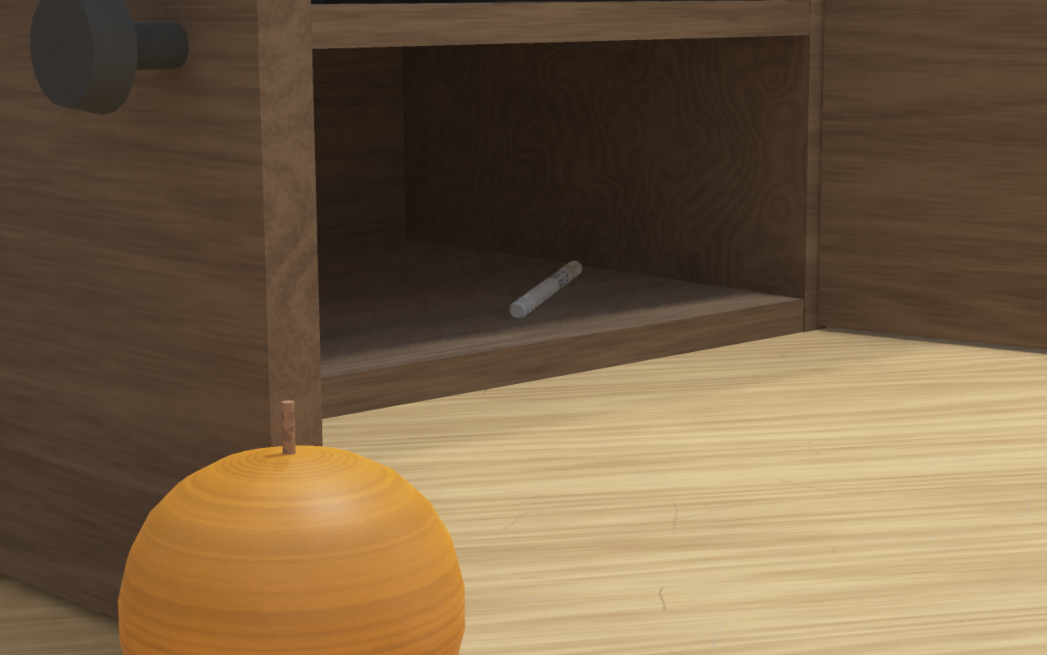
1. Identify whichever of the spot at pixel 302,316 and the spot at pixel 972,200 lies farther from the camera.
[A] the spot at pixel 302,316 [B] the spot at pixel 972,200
[B] the spot at pixel 972,200
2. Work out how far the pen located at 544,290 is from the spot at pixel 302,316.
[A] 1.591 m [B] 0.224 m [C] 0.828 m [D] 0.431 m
[D] 0.431 m
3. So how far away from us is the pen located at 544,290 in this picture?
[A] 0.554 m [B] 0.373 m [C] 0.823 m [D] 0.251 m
[C] 0.823 m
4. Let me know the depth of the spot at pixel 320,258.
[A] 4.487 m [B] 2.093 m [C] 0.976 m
[C] 0.976 m
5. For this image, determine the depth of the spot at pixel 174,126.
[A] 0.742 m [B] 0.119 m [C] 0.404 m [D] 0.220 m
[C] 0.404 m
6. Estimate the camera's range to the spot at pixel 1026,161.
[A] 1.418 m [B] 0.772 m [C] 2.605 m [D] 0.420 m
[B] 0.772 m
